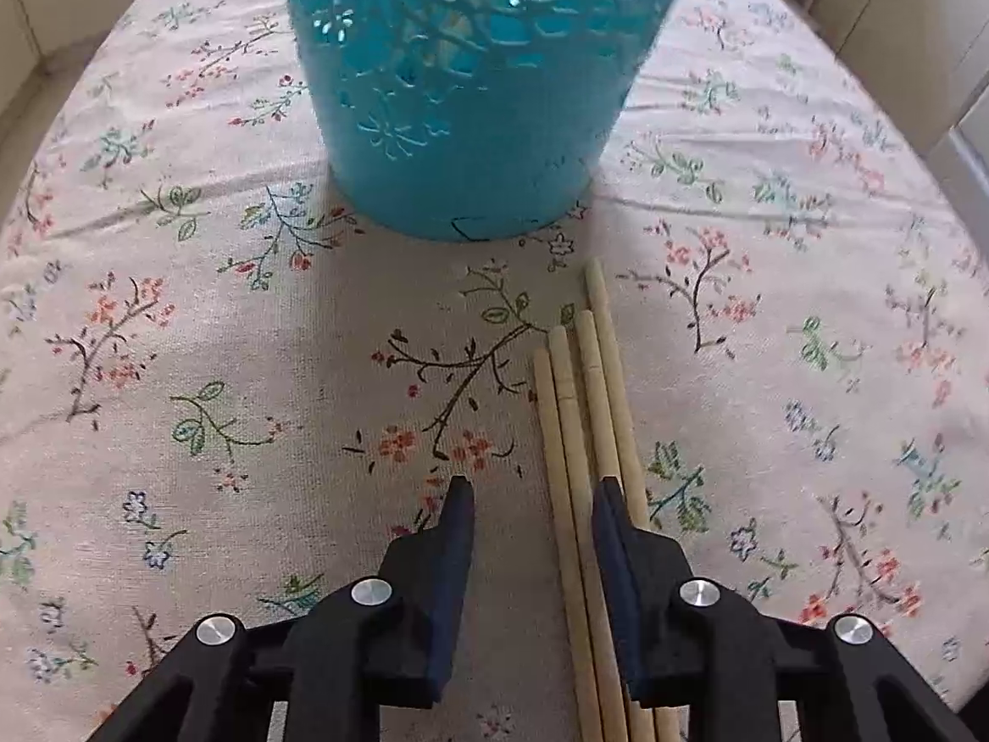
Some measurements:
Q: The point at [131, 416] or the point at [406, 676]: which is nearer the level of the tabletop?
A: The point at [131, 416]
